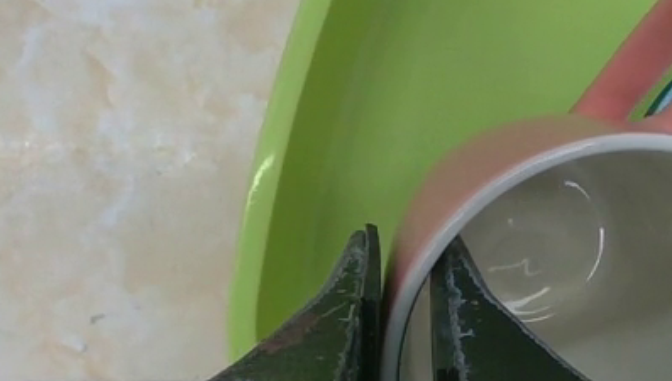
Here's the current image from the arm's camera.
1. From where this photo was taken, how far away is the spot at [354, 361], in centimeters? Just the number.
9.0
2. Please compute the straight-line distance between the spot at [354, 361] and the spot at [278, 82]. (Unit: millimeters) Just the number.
134
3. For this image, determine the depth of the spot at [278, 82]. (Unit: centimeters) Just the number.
21.2
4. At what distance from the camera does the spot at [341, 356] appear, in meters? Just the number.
0.088
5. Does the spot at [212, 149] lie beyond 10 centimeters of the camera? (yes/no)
yes
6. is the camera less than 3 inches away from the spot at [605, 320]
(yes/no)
no
